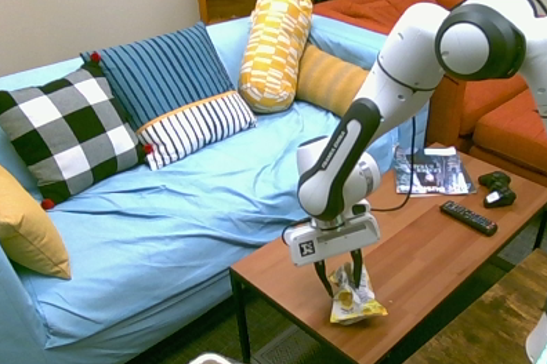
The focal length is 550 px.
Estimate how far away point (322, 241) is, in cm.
115.5
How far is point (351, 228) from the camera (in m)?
1.17
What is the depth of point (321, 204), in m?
0.98
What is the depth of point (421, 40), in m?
0.82
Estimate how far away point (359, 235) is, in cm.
117.5
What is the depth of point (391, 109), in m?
0.89
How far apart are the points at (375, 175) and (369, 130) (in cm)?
17.2
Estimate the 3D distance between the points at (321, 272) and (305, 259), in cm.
5.0
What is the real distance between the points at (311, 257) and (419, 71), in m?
0.48
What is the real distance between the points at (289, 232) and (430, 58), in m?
0.48
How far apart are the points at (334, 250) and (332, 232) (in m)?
0.04
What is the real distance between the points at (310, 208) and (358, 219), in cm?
18.5
